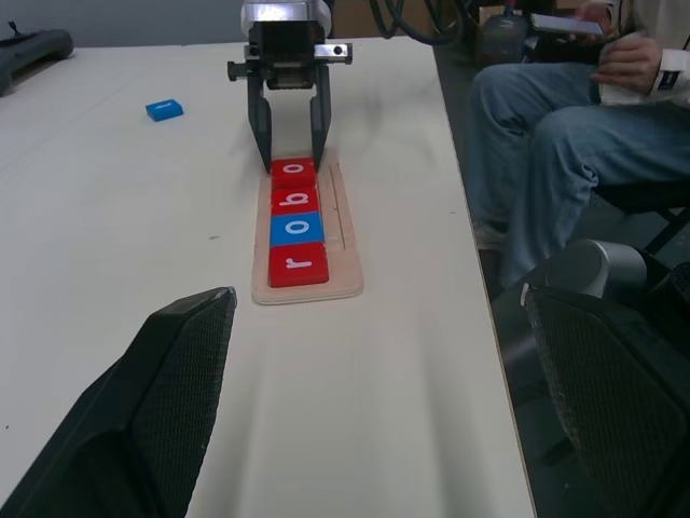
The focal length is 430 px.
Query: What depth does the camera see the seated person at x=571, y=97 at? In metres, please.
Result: Roughly 0.949m.
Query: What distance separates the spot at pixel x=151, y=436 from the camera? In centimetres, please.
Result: It's 6.2cm away.
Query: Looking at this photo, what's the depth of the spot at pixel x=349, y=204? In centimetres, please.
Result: 29.0cm.
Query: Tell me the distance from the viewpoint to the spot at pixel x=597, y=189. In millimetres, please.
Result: Approximately 911mm.
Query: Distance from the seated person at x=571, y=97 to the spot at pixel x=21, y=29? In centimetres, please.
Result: Around 104.9cm, point to point.
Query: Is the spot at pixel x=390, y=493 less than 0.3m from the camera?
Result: yes
